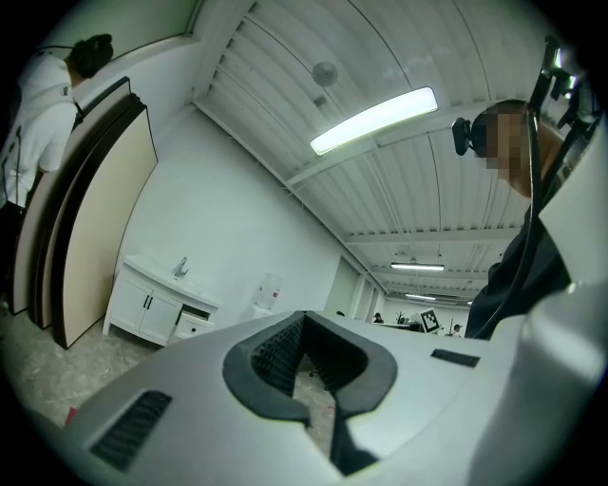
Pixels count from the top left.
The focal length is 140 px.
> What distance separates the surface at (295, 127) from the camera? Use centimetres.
around 157 centimetres
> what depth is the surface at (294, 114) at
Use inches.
around 55 inches
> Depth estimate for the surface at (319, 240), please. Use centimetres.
around 310 centimetres
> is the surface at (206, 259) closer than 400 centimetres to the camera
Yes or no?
yes
